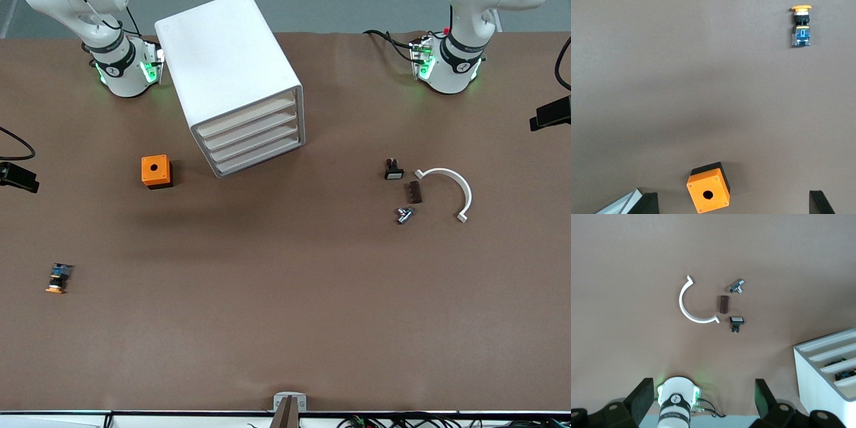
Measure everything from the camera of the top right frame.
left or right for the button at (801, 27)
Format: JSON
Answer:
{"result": "right"}
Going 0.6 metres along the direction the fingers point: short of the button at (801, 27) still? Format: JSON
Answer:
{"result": false}
